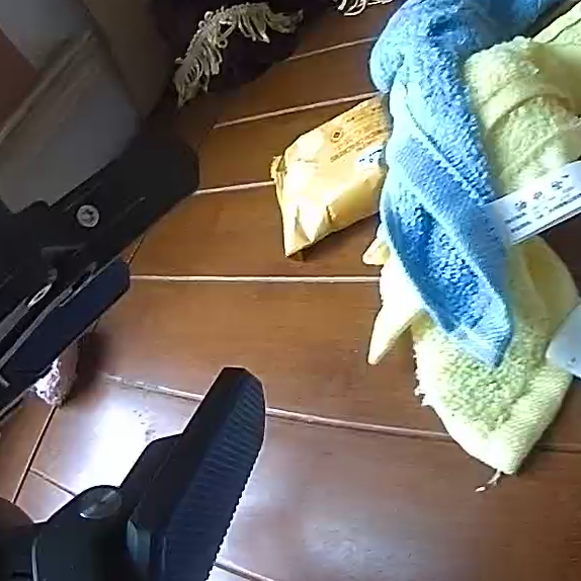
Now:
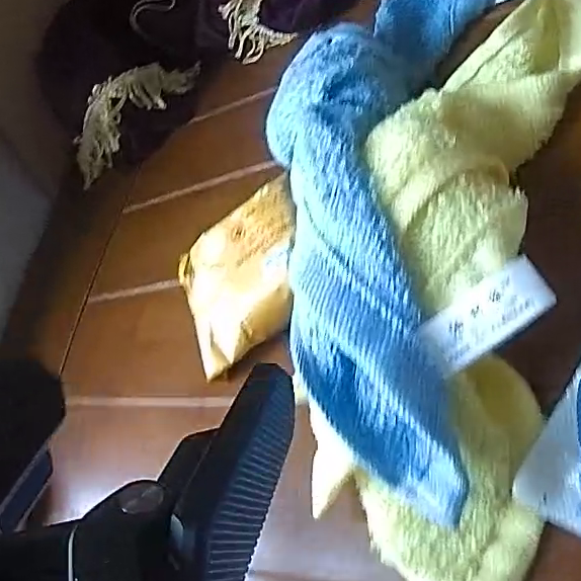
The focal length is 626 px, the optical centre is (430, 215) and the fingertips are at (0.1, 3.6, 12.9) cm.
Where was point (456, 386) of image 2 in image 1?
[513, 255]
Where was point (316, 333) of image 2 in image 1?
[404, 198]
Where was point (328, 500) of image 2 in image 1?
[385, 348]
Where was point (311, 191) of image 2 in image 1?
[415, 93]
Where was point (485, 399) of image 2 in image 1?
[533, 274]
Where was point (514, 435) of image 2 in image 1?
[553, 309]
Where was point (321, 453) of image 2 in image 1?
[385, 310]
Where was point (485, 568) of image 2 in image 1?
[514, 416]
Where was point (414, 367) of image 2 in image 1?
[484, 230]
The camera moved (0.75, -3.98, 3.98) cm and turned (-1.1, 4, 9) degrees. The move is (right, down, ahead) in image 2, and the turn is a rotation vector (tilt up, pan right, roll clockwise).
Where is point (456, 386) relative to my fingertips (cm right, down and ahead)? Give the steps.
In image 1: (513, 255)
Lens distortion: small
With the camera's turn undone = (513, 255) rotated by (1.1, -4, -9) degrees = (473, 233)
Shift in y = 233 - 386 = -153 px
Pixels from centre = 233 - 215 = 18 px
Depth = (focal length * move down - pixels from centre * move ahead) / shift = (626 * (-3.98) - 18 * 3.98) / (-153) = (-2491.48 - 71.64) / (-153) = -2563.12 / (-153) = 16.8 cm
Right of the camera = (x - centre x) * depth / focal length = (456 - 430) * 16.8 / 626 = 0.7 cm
Down from the camera = (y - centre y) * depth / focal length = (386 - 215) * 16.8 / 626 = 4.6 cm
From the fingertips = (right, down, depth) - fingertips = (0.7, 4.6, 16.8) - (0.1, 3.6, 12.9) = (0.6, 1.0, 3.9) cm
Between the fingers? no
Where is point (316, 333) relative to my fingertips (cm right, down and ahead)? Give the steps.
In image 1: (404, 198)
Lens distortion: small
With the camera's turn undone = (404, 198) rotated by (1.1, -4, -9) degrees = (357, 194)
Shift in y = 194 - 333 = -139 px
Pixels from centre = 194 - 215 = -21 px
Depth = (focal length * move down - pixels from centre * move ahead) / shift = (626 * (-3.98) - (-21) * 3.98) / (-139) = (-2491.48 - (-83.58)) / (-139) = -2407.9 / (-139) = 17.3 cm
Right of the camera = (x - centre x) * depth / focal length = (316 - 430) * 17.3 / 626 = -3.2 cm
Down from the camera = (y - centre y) * depth / focal length = (333 - 215) * 17.3 / 626 = 3.3 cm
From the fingertips = (right, down, depth) - fingertips = (-3.2, 3.3, 17.3) - (0.1, 3.6, 12.9) = (-3.3, -0.3, 4.4) cm
Between the fingers? no
